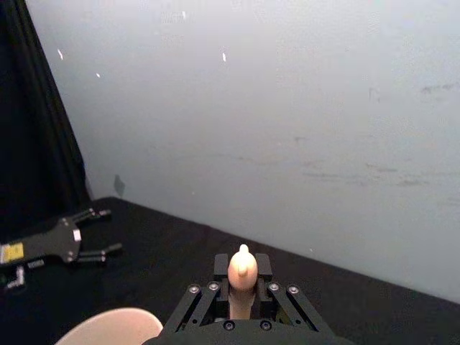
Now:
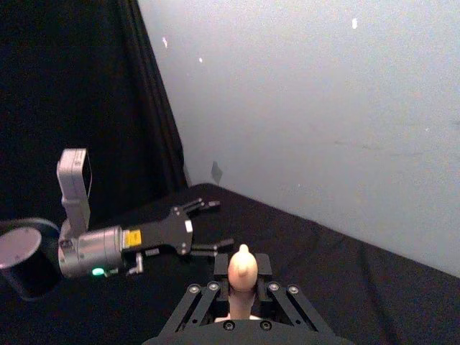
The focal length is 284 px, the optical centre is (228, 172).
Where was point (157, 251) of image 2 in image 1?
[41, 262]
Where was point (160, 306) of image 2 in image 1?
[48, 321]
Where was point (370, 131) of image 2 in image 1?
[242, 144]
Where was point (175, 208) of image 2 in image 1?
[64, 219]
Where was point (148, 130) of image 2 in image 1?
[43, 143]
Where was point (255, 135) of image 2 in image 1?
[153, 148]
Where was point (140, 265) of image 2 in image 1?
[21, 278]
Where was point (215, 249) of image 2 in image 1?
[103, 254]
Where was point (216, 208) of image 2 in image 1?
[108, 216]
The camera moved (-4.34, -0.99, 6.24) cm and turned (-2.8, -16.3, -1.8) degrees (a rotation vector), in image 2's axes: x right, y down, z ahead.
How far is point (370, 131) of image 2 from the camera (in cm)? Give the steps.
In image 1: (242, 144)
Lens distortion: small
With the camera's turn undone = (242, 144) rotated by (2.8, 16.3, 1.8) degrees = (328, 130)
Parallax in x = 328 - 370 = -42 px
Pixels from centre = 328 - 228 = 100 px
Depth = (focal length * move right - pixels from centre * move ahead) / parallax = (284 * (-4.34) - 100 * 6.24) / (-42) = (-1232.56 - 624) / (-42) = -1856.56 / (-42) = 44.2 cm
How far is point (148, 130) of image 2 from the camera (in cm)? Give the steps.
In image 1: (43, 143)
Lens distortion: small
With the camera's turn undone = (43, 143) rotated by (2.8, 16.3, 1.8) degrees = (143, 129)
Parallax in x = 143 - 148 = -5 px, too small to triangulate
Depth by eye: about 98.5 cm
